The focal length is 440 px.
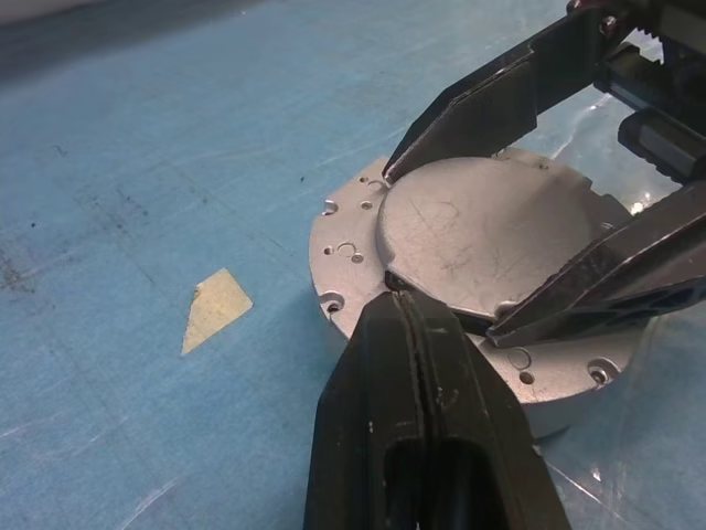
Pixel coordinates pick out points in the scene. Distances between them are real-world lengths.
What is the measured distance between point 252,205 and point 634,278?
0.155m

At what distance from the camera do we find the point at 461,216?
115mm

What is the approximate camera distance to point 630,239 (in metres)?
0.084

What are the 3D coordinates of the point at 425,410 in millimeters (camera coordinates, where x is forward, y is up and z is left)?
(62, -20, -10)

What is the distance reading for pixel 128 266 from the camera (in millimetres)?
177

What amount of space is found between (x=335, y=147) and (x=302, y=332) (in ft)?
0.378

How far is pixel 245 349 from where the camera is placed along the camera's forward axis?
0.482 ft

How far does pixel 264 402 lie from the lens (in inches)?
5.27

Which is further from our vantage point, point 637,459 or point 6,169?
point 6,169

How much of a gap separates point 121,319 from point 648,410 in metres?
0.178

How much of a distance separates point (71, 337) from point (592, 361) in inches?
6.58

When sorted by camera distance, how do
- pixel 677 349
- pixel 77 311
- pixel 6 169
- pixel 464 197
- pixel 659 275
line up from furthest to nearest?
1. pixel 6 169
2. pixel 77 311
3. pixel 677 349
4. pixel 464 197
5. pixel 659 275

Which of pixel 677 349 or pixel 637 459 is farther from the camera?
pixel 677 349

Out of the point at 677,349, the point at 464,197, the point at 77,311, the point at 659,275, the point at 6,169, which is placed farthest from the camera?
the point at 6,169

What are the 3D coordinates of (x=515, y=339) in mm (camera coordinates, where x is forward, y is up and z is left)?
(96, -15, -36)

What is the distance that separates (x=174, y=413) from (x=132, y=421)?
13 millimetres

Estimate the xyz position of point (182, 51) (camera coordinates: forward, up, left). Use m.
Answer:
(0.328, 0.168, 0.131)

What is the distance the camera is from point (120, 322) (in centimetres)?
15.8

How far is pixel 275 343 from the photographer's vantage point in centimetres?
14.8

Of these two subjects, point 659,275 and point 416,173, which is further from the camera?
point 416,173

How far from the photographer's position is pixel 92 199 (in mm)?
210

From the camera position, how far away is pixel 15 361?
151 millimetres
